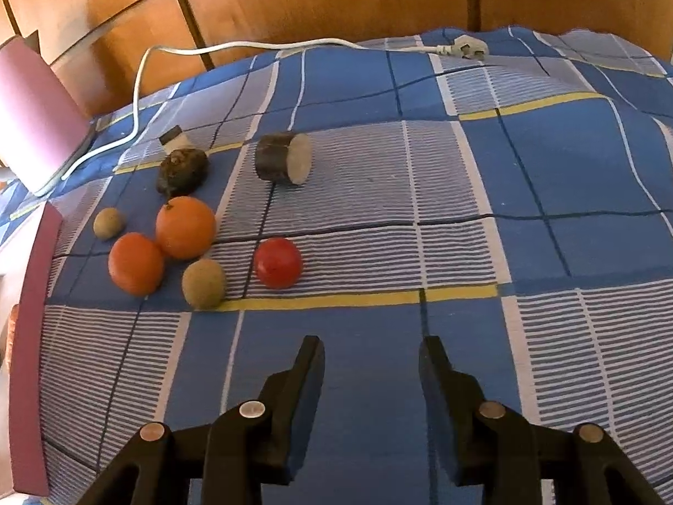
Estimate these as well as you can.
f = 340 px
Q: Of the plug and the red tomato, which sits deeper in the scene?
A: The plug.
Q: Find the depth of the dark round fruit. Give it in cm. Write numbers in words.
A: Twenty-three centimetres.
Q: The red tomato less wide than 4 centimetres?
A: Yep.
